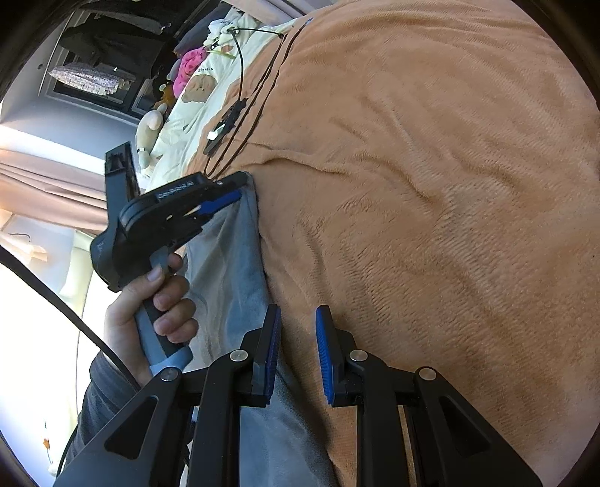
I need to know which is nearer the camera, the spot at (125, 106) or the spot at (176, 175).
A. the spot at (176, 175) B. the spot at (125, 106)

A. the spot at (176, 175)

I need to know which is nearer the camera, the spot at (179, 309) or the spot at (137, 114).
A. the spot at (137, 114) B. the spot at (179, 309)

B. the spot at (179, 309)

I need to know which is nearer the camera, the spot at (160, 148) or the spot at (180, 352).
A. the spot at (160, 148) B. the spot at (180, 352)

B. the spot at (180, 352)

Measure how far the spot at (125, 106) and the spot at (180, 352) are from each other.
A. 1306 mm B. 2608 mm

B. 2608 mm

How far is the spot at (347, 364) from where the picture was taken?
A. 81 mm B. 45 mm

A. 81 mm

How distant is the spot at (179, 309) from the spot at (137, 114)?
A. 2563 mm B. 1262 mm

A. 2563 mm

